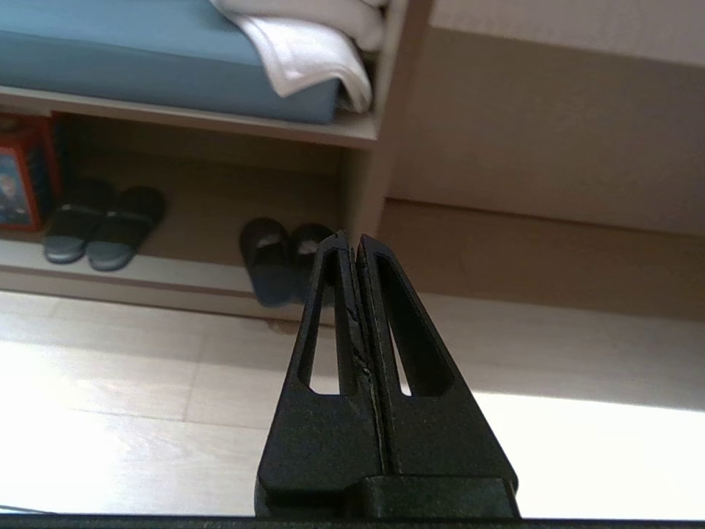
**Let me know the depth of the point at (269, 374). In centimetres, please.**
88.6

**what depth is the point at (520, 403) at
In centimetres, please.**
94.8

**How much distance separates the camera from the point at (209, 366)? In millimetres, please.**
872

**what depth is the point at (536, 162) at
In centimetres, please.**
135.1

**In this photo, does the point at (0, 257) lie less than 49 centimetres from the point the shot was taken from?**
No

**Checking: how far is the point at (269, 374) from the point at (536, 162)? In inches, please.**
37.3

